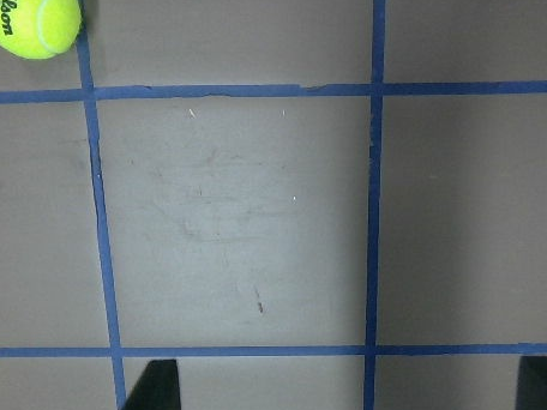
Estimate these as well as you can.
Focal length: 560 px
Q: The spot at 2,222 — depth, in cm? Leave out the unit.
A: 50.5
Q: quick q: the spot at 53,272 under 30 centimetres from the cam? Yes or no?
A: no
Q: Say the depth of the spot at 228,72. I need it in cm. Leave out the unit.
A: 46.4
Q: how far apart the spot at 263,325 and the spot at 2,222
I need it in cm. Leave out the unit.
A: 24.6
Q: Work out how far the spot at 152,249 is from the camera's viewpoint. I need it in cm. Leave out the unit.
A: 50.2
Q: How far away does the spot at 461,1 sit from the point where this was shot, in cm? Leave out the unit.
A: 44.0
